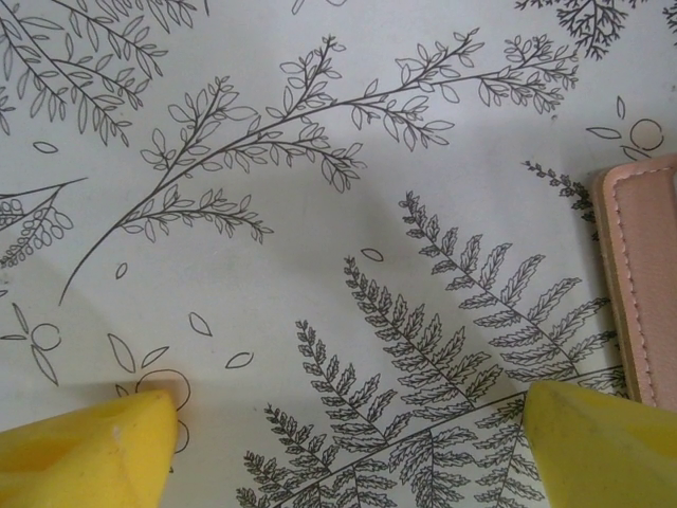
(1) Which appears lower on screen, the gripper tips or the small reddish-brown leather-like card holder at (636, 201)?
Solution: The gripper tips
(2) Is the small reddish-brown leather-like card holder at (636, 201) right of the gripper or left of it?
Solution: Right
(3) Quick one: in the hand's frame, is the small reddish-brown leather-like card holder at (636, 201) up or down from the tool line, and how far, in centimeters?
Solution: 4.3 cm up
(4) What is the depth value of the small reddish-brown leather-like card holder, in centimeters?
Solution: ~9.0 cm
